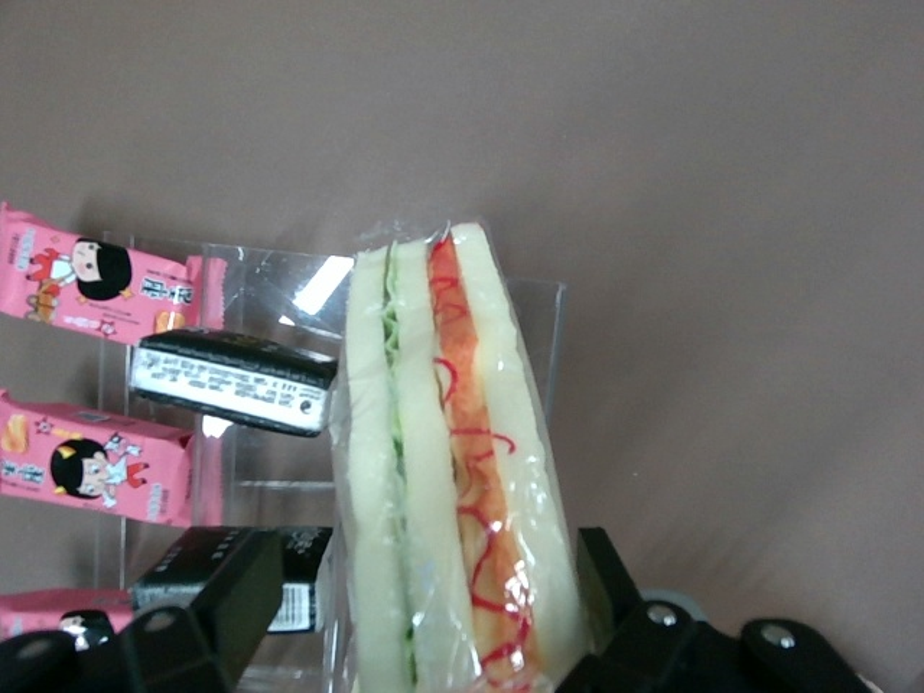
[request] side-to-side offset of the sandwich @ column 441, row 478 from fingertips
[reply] right: 0.3 centimetres
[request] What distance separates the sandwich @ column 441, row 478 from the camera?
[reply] approx. 14.2 centimetres
